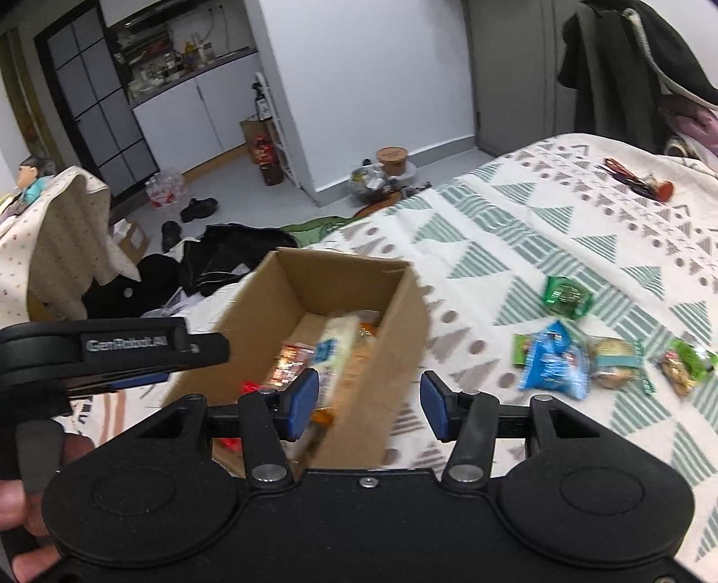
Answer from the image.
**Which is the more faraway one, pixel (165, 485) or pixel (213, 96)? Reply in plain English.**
Seen from the camera, of pixel (165, 485) and pixel (213, 96) the further one is pixel (213, 96).

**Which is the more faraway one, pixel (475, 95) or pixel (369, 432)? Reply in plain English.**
Seen from the camera, of pixel (475, 95) and pixel (369, 432) the further one is pixel (475, 95).

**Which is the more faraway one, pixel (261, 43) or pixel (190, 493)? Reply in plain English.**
Seen from the camera, of pixel (261, 43) and pixel (190, 493) the further one is pixel (261, 43).

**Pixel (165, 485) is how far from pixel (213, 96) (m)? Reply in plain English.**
The real-world distance between pixel (213, 96) and pixel (165, 485) is approximately 2.562 m.

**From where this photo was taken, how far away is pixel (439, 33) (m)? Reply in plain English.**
Along the camera's viewing axis, pixel (439, 33) is 1.162 m out.

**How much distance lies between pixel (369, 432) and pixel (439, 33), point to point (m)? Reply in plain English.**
From pixel (369, 432) to pixel (439, 33) it is 1.628 m.

